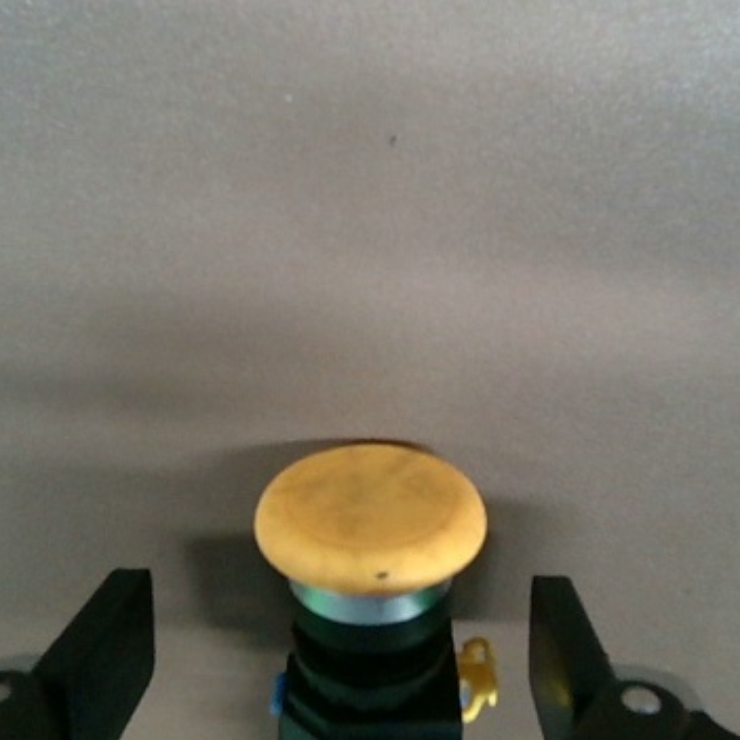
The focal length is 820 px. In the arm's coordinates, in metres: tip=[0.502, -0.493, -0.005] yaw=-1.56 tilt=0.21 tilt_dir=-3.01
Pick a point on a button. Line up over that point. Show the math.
Button: pixel (370, 540)
Going straight down, the gripper lands at: (341, 636)
Error right in the image ≈ 0.006 m
Error up in the image ≈ 0.037 m
Image right, in the arm's axes = (cos(yaw), sin(yaw)) = (cos(-1.56), sin(-1.56)) = (0.011, -1.000)
Image up, in the arm's axes = (-sin(yaw), cos(yaw)) = (1.000, 0.011)
Move = error right · image right + error up · image up = 0.006 · (0.011, -1.000) + 0.037 · (1.000, 0.011) = (0.037, -0.006) m
New position = tip + move = (0.502, -0.493) + (0.037, -0.006) = (0.539, -0.499) m
Distance to move = √(0.037² + (-0.006)²) = 0.037 m
Already lined up (within 0.02 m)? 0.037 ≥ 0.02, so no
